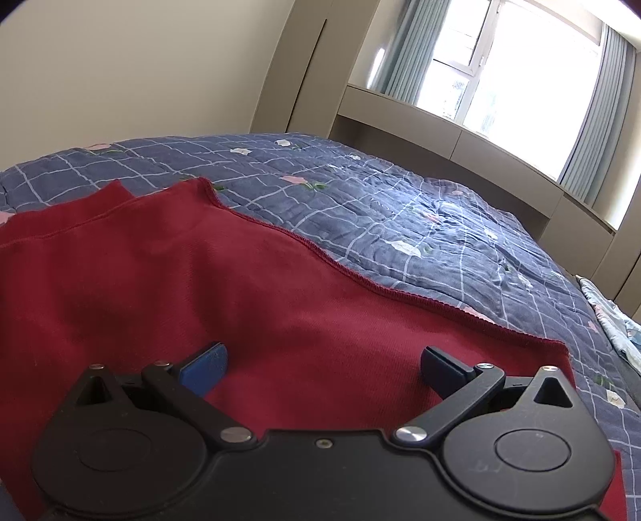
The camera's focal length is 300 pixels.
Roughly how far is the spot at pixel <405, 398> from the spot at pixel <459, 153> in the actual scene?
(A) 64.0 in
(B) 111.9 in

(A) 64.0 in

Between the spot at pixel <262, 164> and the spot at pixel <533, 145>, what's the distance?
(A) 45.0 in
(B) 154.4 in
(C) 24.3 in
(D) 83.4 in

(D) 83.4 in

Is the spot at pixel <533, 145> in excess of 50 in from the lens?
(A) No
(B) Yes

(B) Yes

Which one is more in the foreground, the spot at pixel <262, 164> or the spot at pixel <459, 153>?
(A) the spot at pixel <262, 164>
(B) the spot at pixel <459, 153>

(A) the spot at pixel <262, 164>

How much depth separates the spot at pixel <172, 208> from the spot at pixel <463, 261>?
(A) 15.9 in
(B) 7.4 in

(B) 7.4 in

